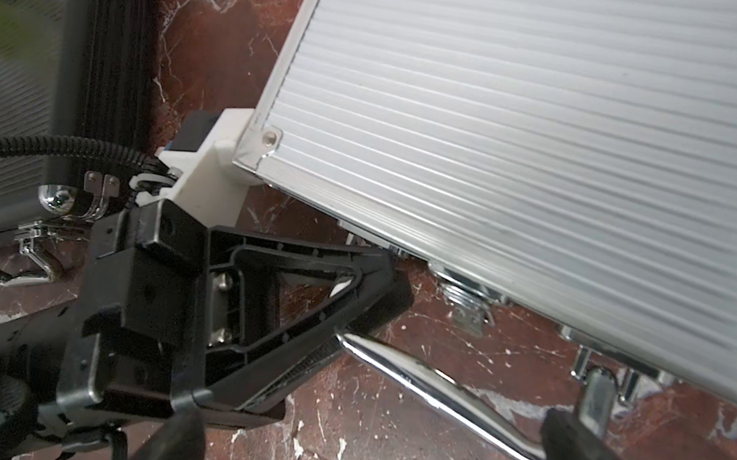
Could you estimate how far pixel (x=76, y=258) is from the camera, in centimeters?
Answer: 34.9 centimeters
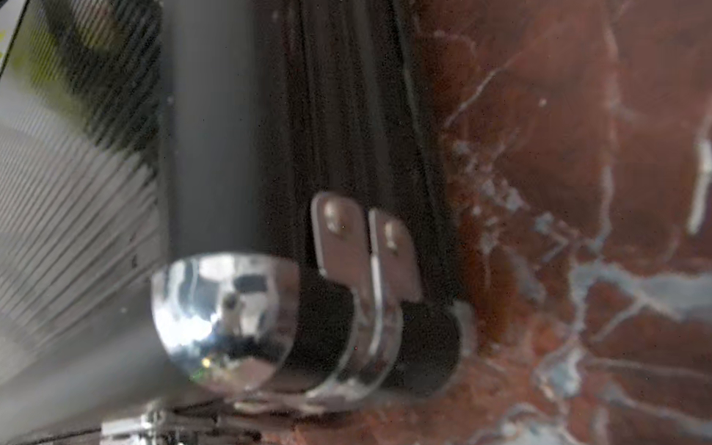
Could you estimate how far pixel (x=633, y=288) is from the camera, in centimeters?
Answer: 9.7 centimeters
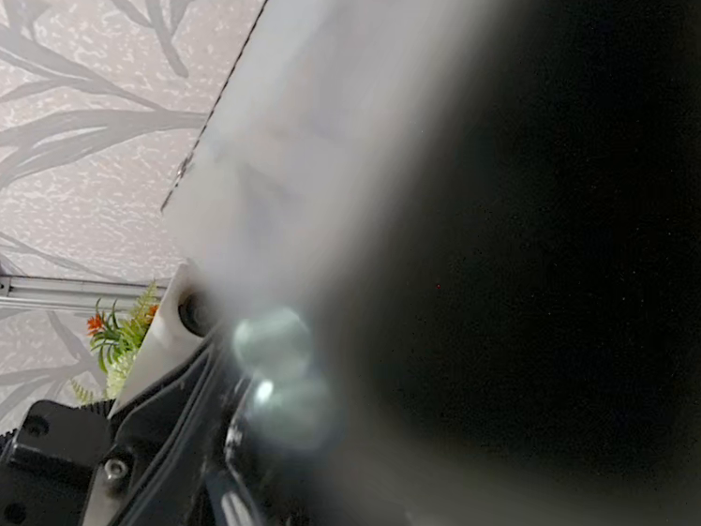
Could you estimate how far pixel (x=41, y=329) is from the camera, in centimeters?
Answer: 88.3 centimeters
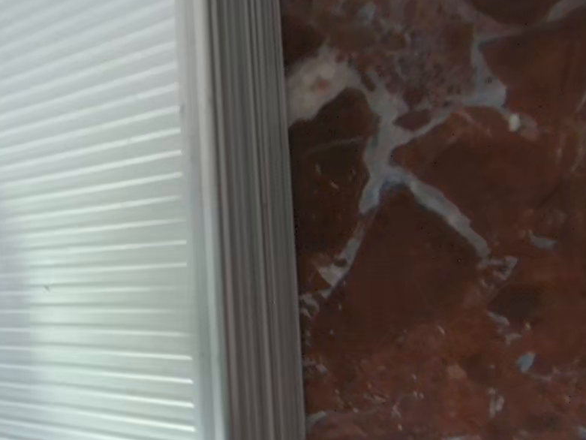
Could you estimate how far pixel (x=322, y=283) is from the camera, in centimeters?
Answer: 17.3 centimeters
